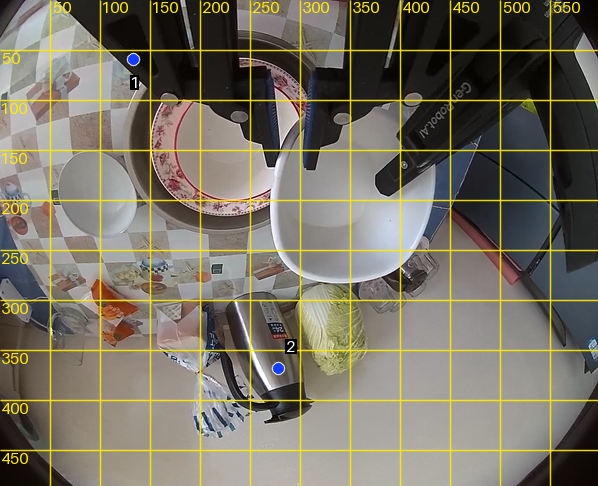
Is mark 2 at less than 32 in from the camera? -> yes
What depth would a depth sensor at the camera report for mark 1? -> That's 1.7 in.
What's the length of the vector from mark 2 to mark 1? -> The distance is about 17.9 in.
